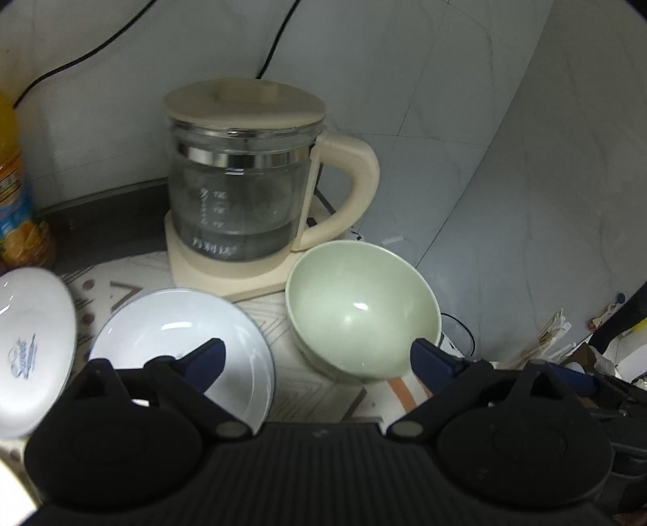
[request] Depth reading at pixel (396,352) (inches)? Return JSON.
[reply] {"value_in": 12.3}
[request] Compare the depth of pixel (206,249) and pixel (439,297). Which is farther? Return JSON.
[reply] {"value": "pixel (439,297)"}
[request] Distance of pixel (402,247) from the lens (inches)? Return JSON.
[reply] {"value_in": 36.4}
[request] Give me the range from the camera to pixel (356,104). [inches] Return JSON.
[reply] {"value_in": 17.5}
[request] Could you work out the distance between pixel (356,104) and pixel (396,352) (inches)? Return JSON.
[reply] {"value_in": 15.3}
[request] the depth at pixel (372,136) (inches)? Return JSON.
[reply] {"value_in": 20.4}
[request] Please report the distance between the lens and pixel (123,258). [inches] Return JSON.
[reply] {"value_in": 12.7}
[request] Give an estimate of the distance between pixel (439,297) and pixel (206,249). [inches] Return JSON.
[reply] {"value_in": 37.5}
